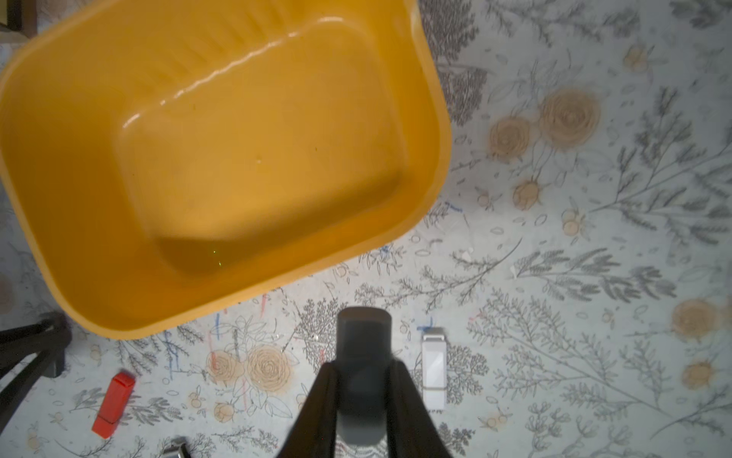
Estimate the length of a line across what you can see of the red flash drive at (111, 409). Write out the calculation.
Actual size ~ 5.9 cm
Endpoints: (100, 436), (127, 371)
Apparent size = sqrt((127 - 100)**2 + (436 - 371)**2) = 70 px
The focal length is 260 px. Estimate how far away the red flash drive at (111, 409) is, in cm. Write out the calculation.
Distance = focal length * actual size / apparent size = 260 * 5.9 / 70 = 21.9 cm
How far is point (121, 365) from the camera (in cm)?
22.7
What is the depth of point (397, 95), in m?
0.179
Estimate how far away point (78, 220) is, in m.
0.181
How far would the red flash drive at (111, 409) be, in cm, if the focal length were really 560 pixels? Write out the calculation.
Distance = focal length * actual size / apparent size = 560 * 5.9 / 70 = 47.2 cm
